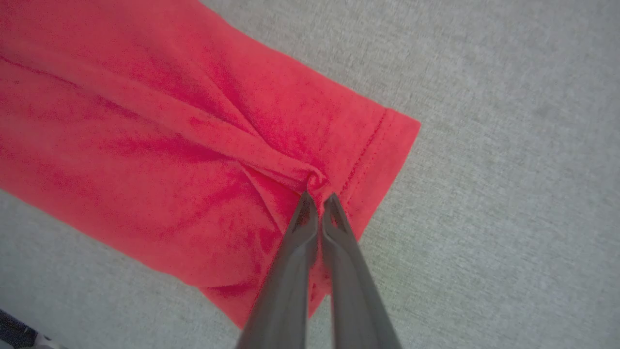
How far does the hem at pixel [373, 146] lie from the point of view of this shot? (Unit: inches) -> Roughly 4.6 in
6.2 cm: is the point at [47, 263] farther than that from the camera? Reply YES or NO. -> YES
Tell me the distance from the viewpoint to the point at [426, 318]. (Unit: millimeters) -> Roughly 122 mm
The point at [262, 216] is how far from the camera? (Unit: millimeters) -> Roughly 119 mm
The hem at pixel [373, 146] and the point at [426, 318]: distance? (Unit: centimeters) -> Roughly 9.2 cm
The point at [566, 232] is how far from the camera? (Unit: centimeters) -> Roughly 12.4 cm
